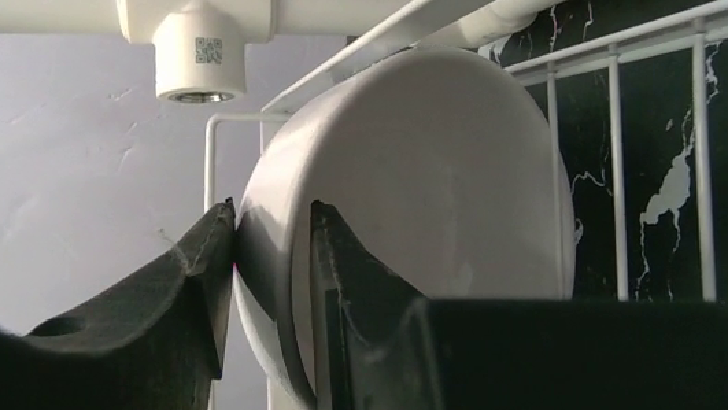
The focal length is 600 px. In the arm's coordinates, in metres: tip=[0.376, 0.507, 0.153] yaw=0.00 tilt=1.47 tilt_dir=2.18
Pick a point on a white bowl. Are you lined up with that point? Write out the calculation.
White bowl: pixel (416, 146)
Spot straight below the gripper: (711, 212)
Gap right in the image ≈ -0.017 m
Gap up in the image ≈ 0.020 m
Image right, in the arm's axes = (cos(yaw), sin(yaw)) = (cos(0.00), sin(0.00)) = (1.000, 0.000)
Image up, in the arm's axes = (-sin(yaw), cos(yaw)) = (0.000, 1.000)
Move = gap right × image right + gap up × image up = -0.017 × (1.000, 0.000) + 0.020 × (0.000, 1.000) = (-0.017, 0.020) m
New position = tip + move = (0.376, 0.507) + (-0.017, 0.020) = (0.359, 0.527) m
Length of the move = √((-0.017)² + 0.020²) = 0.026 m
Lined up (within 0.02 m)? 0.026 ≥ 0.02, so no
